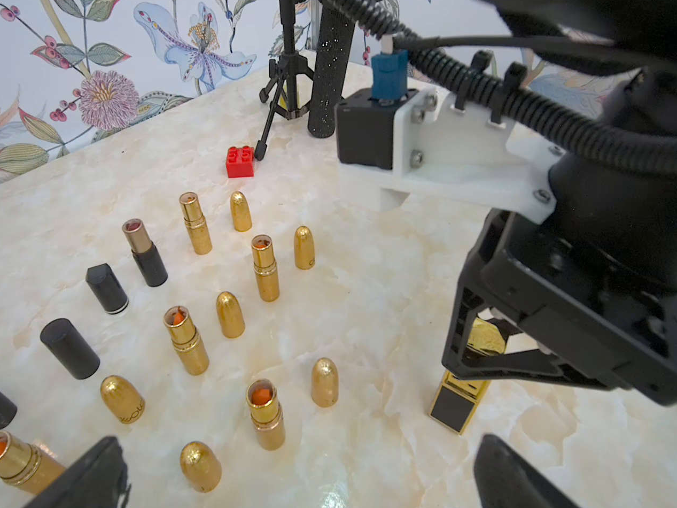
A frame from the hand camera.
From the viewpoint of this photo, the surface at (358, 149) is 14.8 centimetres away.
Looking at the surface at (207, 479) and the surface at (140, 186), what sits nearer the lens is the surface at (207, 479).
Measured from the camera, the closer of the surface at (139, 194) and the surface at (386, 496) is the surface at (386, 496).
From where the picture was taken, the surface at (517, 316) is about 12.7 centimetres away.
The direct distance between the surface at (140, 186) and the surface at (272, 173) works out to 16.3 centimetres.
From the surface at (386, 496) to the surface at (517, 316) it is 15.1 centimetres.
